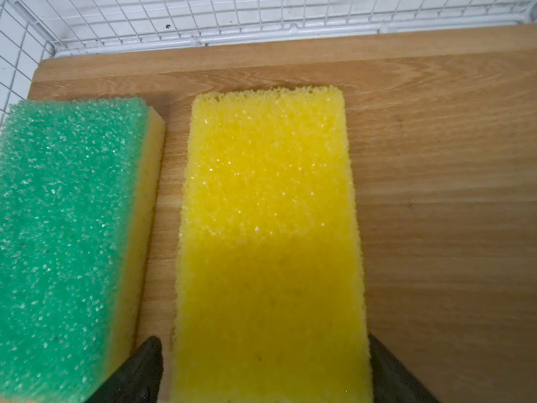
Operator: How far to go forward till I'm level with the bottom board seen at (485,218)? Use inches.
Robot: 1.2 inches
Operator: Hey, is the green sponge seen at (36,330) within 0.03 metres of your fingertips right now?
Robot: No
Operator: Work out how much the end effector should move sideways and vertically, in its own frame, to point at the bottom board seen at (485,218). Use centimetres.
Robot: Right 9.9 centimetres; up 3.5 centimetres
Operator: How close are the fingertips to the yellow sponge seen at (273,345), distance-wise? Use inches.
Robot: 0.5 inches
